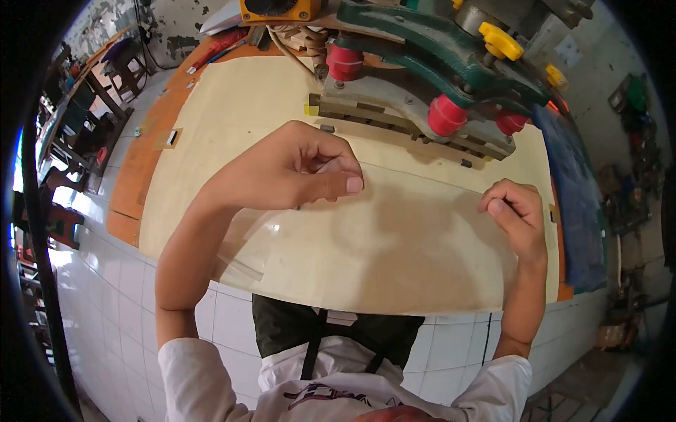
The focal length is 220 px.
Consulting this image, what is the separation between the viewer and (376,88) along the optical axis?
0.693 ft

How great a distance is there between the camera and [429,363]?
104.4cm

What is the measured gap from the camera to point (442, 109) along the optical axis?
0.171 meters

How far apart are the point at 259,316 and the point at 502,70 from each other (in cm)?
66.0

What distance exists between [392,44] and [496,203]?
182 mm

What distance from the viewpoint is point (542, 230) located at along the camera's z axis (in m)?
0.173

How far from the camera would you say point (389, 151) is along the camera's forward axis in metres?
0.338

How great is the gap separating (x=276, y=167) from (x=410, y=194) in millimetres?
234

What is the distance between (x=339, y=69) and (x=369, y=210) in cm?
19.3

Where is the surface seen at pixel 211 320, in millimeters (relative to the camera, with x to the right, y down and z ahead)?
(-790, 603, 983)

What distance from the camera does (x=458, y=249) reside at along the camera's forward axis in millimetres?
315

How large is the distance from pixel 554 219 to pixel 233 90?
79.7cm

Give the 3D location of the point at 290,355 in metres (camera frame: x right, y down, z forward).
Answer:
(-0.133, 0.325, 0.426)

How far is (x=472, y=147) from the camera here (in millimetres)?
245

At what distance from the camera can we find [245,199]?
15.2 cm

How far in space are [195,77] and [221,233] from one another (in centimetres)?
46.4

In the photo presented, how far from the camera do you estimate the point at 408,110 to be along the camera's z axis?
0.208m

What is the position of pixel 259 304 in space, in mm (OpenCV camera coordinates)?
(-232, 230, 510)
